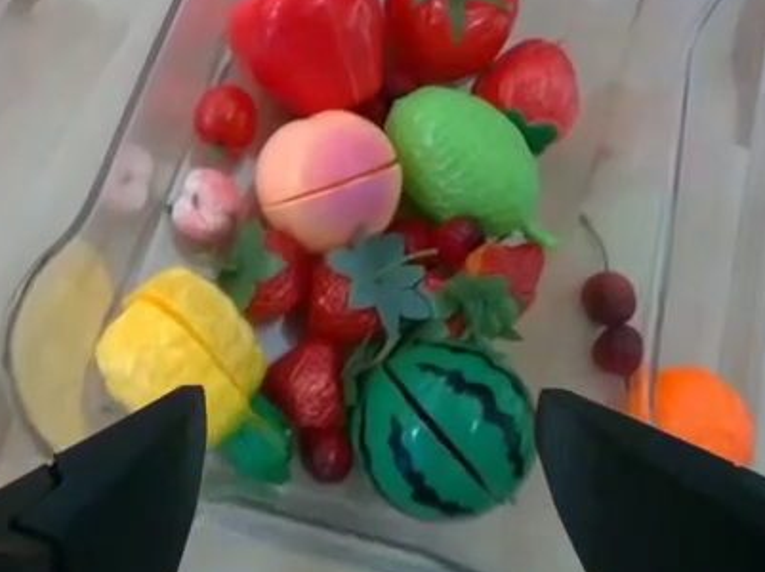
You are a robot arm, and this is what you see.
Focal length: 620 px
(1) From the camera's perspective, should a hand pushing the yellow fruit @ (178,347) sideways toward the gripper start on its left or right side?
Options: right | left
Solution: left
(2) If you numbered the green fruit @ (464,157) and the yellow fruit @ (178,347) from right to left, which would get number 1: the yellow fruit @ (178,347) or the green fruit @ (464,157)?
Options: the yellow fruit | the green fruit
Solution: the green fruit
